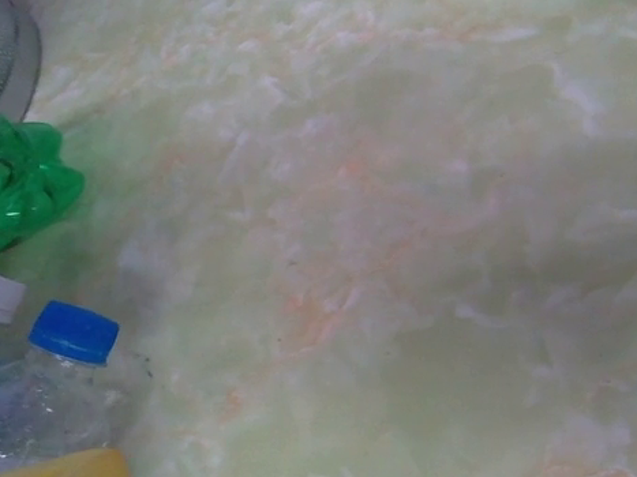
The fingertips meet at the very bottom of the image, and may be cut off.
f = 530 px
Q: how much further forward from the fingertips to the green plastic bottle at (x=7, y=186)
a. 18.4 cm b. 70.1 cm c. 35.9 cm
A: a. 18.4 cm
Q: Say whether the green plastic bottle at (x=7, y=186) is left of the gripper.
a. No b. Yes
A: b. Yes
